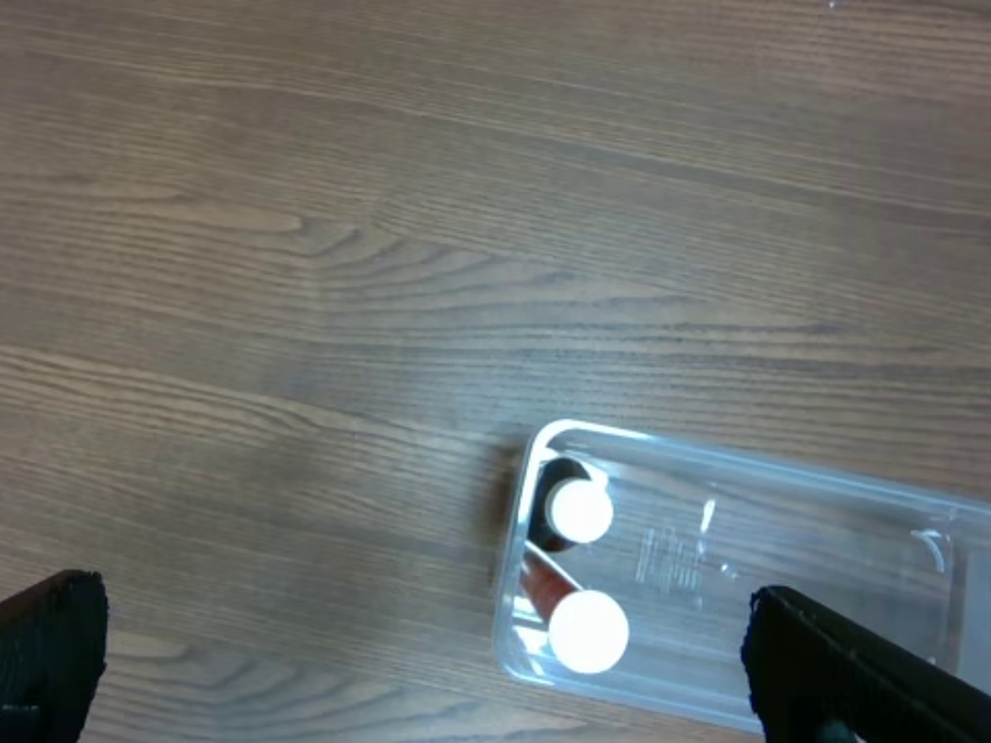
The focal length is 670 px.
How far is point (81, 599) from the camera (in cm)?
8.9
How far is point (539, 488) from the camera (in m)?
0.347
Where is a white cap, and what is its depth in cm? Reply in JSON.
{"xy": [589, 622], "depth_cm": 28.7}
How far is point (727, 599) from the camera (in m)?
0.428
